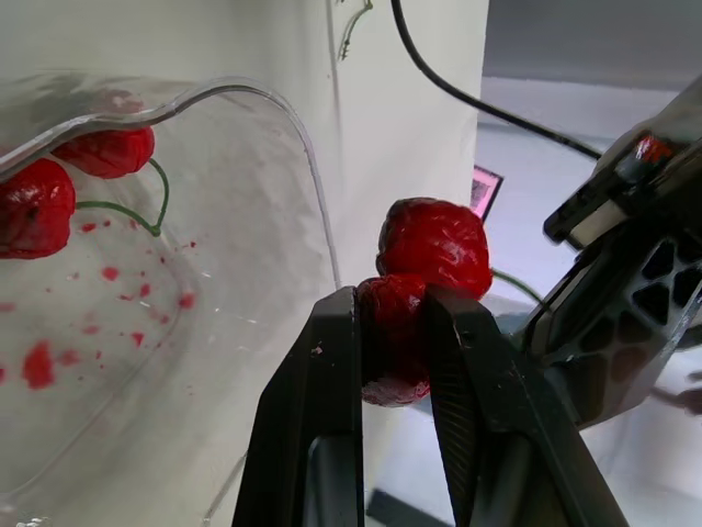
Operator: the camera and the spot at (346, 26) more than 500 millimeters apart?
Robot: Nope.
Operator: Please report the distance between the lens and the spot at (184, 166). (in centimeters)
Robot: 19.0 centimeters.
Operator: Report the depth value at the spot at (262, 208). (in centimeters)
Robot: 24.5 centimeters.
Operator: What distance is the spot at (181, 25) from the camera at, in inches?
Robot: 6.8 inches.
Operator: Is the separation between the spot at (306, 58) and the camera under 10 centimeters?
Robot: Nope.
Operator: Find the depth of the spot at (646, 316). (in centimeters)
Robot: 10.2 centimeters.
